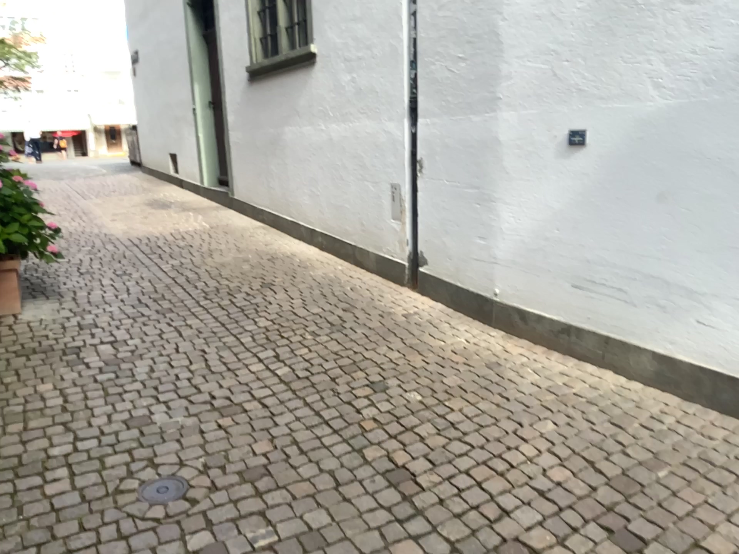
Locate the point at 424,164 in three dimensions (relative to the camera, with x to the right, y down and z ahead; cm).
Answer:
(45, -82, 441)

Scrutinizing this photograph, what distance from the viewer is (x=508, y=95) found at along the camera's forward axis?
3.58m

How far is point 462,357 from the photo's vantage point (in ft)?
11.5

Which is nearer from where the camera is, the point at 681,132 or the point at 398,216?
the point at 681,132

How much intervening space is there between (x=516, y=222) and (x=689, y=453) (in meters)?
1.63

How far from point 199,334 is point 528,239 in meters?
2.18

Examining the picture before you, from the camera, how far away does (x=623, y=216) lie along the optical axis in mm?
3057

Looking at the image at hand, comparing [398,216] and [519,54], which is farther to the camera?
[398,216]

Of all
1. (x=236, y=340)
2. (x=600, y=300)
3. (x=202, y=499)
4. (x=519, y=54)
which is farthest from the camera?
(x=236, y=340)

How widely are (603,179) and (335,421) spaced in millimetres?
1838

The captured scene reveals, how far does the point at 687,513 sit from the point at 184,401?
229 cm

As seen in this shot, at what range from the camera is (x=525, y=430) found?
2744 mm

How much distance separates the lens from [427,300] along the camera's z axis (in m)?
4.48

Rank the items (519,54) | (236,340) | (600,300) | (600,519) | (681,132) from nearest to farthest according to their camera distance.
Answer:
(600,519)
(681,132)
(600,300)
(519,54)
(236,340)

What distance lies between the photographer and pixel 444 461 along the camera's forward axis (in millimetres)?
2564

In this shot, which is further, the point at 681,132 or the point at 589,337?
the point at 589,337

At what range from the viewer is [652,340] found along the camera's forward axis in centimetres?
302

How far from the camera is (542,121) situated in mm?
3383

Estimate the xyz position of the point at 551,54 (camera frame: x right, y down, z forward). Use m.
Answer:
(1.02, -1.20, 3.27)

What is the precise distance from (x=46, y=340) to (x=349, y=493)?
2.47 meters

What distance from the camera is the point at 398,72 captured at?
4535 mm

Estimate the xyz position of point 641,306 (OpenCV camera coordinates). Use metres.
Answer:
(1.40, 0.14, 3.05)

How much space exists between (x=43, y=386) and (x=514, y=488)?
2451mm
